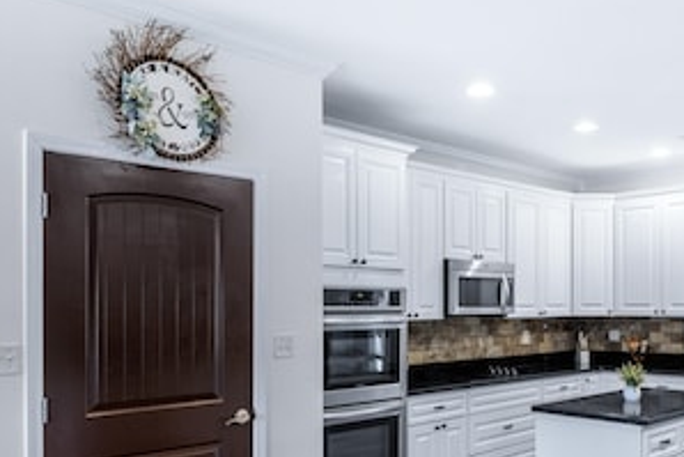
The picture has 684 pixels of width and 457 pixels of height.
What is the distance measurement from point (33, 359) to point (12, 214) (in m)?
0.55

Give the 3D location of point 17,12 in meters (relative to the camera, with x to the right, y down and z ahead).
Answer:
(-1.19, -0.78, 2.95)

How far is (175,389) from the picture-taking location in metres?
3.16

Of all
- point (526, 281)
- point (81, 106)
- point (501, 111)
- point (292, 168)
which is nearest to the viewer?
point (81, 106)

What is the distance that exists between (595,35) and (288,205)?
5.55 ft

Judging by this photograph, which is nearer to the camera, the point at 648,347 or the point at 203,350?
the point at 203,350

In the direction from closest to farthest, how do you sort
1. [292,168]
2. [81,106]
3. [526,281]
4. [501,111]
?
1. [81,106]
2. [292,168]
3. [501,111]
4. [526,281]

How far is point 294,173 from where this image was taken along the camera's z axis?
146 inches

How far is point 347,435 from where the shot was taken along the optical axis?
13.5ft

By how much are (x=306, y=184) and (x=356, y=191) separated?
0.79 metres

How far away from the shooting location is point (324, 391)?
4.05 metres

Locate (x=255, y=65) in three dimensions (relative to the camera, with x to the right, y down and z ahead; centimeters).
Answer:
(-39, -75, 362)

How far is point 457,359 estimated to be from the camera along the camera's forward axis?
5.77 m

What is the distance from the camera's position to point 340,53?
12.6 ft

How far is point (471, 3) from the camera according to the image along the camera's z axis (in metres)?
3.19

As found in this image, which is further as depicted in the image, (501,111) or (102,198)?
(501,111)

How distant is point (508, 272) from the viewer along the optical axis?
560 cm

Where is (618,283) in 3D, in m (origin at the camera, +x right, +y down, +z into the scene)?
(2.52, 0.50, 6.30)

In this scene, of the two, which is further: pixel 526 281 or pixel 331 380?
pixel 526 281

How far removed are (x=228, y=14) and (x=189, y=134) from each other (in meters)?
0.55

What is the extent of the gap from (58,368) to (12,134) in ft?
2.93

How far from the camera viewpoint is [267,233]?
139 inches

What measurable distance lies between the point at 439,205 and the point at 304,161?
1.70m
